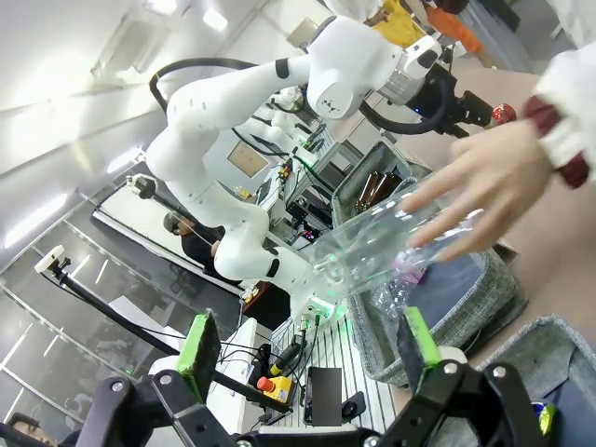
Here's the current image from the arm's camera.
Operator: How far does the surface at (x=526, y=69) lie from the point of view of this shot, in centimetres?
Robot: 183.8 cm
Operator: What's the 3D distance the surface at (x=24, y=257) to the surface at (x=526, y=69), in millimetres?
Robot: 5137 mm
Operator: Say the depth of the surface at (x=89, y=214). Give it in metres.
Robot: 3.985 m
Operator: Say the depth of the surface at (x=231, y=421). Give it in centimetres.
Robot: 88.2 cm
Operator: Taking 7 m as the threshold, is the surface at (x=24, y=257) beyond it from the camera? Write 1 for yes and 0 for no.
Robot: 0
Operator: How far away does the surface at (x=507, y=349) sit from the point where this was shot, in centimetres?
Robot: 26.0 cm
